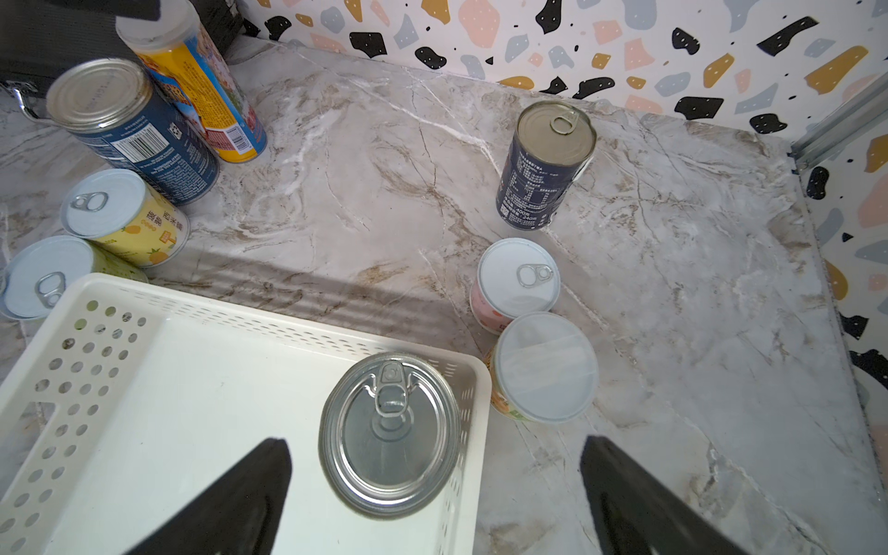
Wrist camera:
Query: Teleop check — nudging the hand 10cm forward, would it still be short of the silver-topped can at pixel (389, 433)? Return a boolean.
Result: False
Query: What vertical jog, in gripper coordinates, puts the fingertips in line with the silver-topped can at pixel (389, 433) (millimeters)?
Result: The gripper should go 76mm down.
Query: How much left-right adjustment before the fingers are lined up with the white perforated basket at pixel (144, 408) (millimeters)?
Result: It comes to 271mm to the left.
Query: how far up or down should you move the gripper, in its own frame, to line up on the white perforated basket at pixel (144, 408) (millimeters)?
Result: It's 141mm down.
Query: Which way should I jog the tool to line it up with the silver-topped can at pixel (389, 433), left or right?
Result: Confirmed: left.
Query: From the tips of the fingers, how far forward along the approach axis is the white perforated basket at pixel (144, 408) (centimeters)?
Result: 14.1cm from the fingertips.
